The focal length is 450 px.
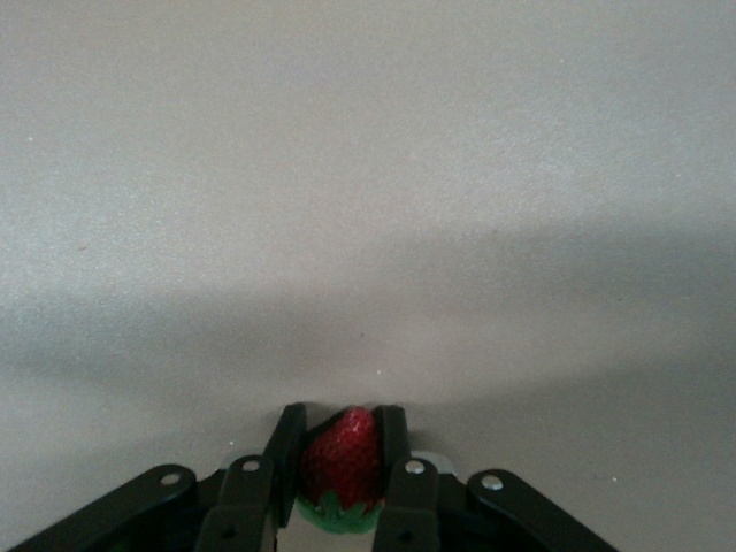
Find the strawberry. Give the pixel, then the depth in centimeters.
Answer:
[342,464], 13.9 centimeters

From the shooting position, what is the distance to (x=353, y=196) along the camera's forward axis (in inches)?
5.93

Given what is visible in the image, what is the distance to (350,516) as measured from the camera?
0.448 ft

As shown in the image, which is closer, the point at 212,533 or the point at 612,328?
the point at 212,533

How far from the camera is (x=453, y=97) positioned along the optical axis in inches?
5.89

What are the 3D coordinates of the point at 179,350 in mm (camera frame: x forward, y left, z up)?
(152, 66, -24)

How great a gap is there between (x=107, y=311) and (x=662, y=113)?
20.2cm

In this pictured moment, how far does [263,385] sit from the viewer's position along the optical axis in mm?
154

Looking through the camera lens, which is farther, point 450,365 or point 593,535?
point 450,365

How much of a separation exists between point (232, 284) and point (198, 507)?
2.75 inches

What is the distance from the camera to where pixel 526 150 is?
15.1 cm

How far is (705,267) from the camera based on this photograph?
0.155 metres

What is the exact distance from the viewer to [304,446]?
0.502 feet

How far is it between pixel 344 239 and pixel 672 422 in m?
0.134

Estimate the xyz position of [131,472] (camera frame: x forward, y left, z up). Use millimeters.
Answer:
(154, 84, -67)

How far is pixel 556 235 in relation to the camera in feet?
0.503

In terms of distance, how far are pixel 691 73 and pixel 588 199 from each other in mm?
55
